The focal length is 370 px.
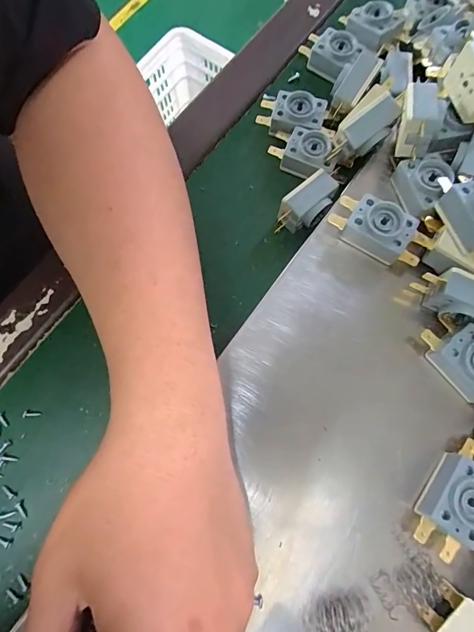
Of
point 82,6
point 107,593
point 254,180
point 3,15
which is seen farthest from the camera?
point 254,180

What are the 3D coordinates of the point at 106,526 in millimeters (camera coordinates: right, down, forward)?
(-49, 79, 139)

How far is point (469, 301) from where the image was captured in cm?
20.1

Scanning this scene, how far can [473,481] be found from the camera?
7.24 inches

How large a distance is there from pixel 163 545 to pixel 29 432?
135 mm

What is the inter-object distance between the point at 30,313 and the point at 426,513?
0.258 metres

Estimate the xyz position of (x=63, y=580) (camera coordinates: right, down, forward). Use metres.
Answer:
(-0.065, 0.099, 0.139)

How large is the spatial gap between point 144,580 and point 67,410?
131 mm

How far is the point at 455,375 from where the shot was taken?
0.204 meters

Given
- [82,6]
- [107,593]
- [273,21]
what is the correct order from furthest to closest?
[273,21], [82,6], [107,593]

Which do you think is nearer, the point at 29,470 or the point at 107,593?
the point at 107,593

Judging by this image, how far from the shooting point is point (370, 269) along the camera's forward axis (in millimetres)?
235

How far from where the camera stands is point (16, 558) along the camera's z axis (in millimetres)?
209

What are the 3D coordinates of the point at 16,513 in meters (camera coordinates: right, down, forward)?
(-0.128, 0.114, 0.215)

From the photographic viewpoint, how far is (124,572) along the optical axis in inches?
5.13

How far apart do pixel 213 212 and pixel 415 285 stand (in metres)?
0.146

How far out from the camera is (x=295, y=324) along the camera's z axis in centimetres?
22.4

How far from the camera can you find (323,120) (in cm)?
27.1

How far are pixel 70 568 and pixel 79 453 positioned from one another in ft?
0.301

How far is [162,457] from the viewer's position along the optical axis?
14.9 cm

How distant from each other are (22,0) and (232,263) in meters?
0.173

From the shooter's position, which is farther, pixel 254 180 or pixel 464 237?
pixel 254 180

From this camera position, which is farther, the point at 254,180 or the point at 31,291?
the point at 254,180
